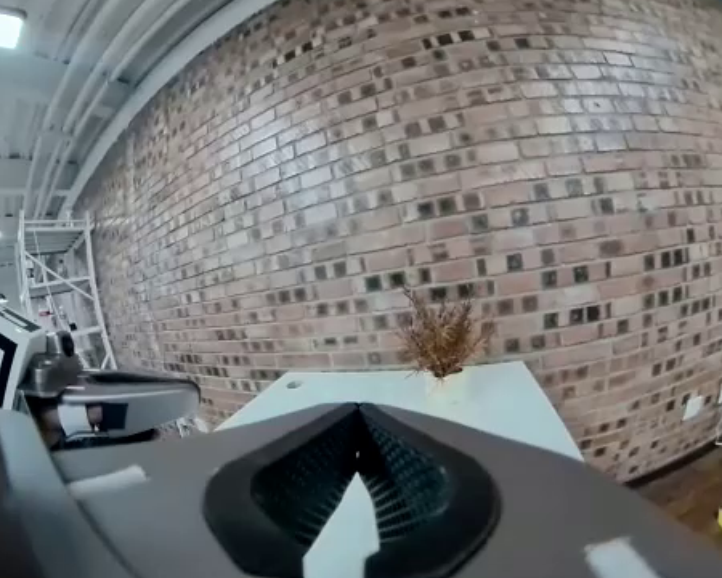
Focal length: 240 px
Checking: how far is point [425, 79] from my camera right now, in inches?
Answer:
22.5 in
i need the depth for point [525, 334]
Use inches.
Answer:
23.9 in
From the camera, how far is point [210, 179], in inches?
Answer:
33.7 in
